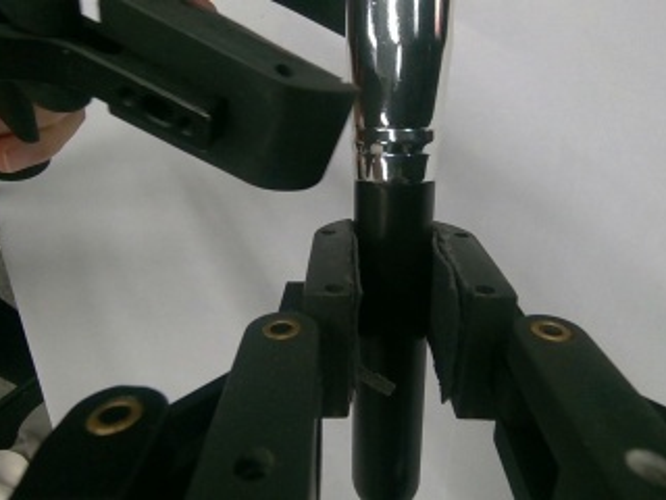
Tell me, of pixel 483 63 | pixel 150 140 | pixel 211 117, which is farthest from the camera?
pixel 150 140

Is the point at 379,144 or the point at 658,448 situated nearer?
the point at 658,448

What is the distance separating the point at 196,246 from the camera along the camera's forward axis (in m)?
0.224

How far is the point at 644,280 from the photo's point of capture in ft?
0.564

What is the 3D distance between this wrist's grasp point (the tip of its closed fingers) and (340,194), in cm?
11.5

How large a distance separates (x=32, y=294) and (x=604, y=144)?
287mm

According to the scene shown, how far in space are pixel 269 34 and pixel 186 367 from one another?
21.4 cm

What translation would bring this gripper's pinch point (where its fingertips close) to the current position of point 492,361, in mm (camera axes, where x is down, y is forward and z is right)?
(12, -39, 12)

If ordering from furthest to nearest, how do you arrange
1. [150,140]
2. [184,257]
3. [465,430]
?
[150,140]
[184,257]
[465,430]

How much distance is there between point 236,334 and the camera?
0.651ft

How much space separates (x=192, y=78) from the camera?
6.8 centimetres

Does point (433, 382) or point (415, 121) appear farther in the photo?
point (433, 382)

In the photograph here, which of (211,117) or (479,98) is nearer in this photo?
(211,117)

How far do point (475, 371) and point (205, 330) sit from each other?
15.2 cm

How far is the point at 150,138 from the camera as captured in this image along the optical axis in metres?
0.266

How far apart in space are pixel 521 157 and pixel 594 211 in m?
0.042

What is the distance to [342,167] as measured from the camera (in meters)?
0.229

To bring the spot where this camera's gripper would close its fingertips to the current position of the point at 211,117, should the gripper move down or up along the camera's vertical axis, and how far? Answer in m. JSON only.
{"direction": "up", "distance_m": 0.026}

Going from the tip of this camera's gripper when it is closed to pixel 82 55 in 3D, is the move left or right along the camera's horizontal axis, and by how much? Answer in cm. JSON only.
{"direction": "left", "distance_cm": 5.1}

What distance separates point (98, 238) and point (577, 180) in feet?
0.776

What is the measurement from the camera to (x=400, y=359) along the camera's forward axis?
0.091 metres

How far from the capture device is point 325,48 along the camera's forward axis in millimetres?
275

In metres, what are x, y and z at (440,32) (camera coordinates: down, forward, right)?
(-0.036, 0.073, 0.018)

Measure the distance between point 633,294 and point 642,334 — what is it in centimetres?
1.6

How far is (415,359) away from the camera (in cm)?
9.2

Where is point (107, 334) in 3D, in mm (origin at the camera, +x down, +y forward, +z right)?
(39, 212, -103)

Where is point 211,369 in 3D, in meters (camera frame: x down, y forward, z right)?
(0.050, 0.193, -0.051)
